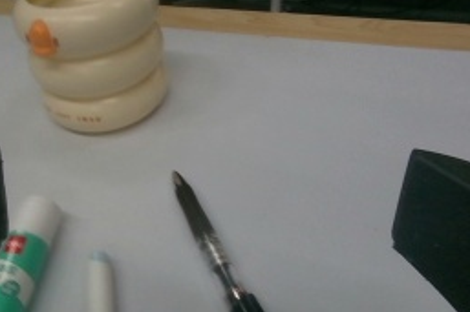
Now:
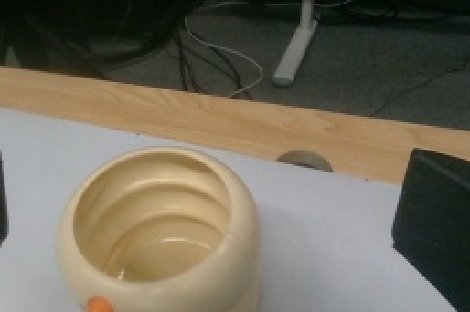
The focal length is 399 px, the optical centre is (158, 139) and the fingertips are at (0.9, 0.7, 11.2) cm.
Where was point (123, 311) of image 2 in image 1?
[54, 25]
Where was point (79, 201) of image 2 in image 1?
out of view
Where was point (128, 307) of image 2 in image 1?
[58, 22]
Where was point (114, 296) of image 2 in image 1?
[49, 17]
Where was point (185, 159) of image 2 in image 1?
out of view
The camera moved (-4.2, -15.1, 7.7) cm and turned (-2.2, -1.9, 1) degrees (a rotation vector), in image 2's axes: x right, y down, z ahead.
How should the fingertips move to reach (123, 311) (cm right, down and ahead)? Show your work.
Match in image 1: (54, 25)
Lens distortion: small
With the camera's turn undone = (54, 25) rotated by (2.2, 1.9, -1) degrees = (65, 11)
Shift in y = 11 - 311 = -300 px
Pixels from centre = 11 - 139 = -128 px
Depth = (focal length * move down - pixels from centre * move ahead) / shift = (399 * (-15.1) - (-128) * 7.7) / (-300) = (-6024.9 - (-985.6)) / (-300) = -5039.3 / (-300) = 16.8 cm
Right of the camera = (x - centre x) * depth / focal length = (123 - 158) * 16.8 / 399 = -1.5 cm
Down from the camera = (y - centre y) * depth / focal length = (311 - 139) * 16.8 / 399 = 7.2 cm
Offset = (right, down, depth) - fingertips = (-1.5, 7.2, 16.8) - (0.9, 0.7, 11.2) = (-2.4, 6.5, 5.6) cm
If I closed now, would that point be between the fingertips? no
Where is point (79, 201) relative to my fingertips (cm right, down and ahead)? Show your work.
Match in image 1: out of view, so can't triangulate
Estimated depth: about 20.7 cm
Right of the camera = (x - centre x) * depth / focal length = (79 - 158) * 20.7 / 399 = -4.1 cm
Down from the camera = (y - centre y) * depth / focal length = (201 - 139) * 20.7 / 399 = 3.2 cm
Offset = (right, down, depth) - fingertips = (-4.1, 3.2, 20.7) - (0.9, 0.7, 11.2) = (-5.0, 2.5, 9.5) cm
If I closed now, would that point be between the fingertips? no
